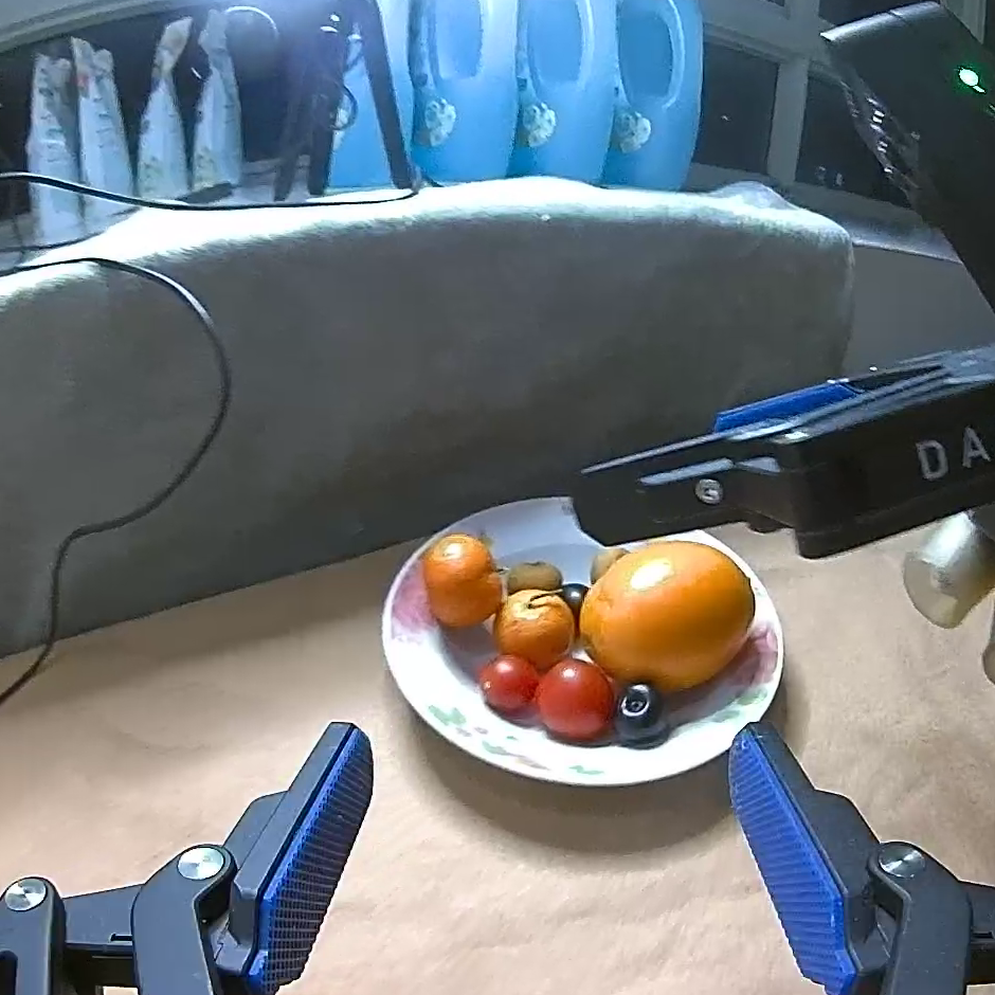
direction to move the floral white plate seen at (432, 659) to reach the large orange seen at (667, 616), left or right: right
Carrying the small dark fruit seen at (644, 726) to the floral white plate seen at (432, 659) means a horizontal move to the left in the frame.
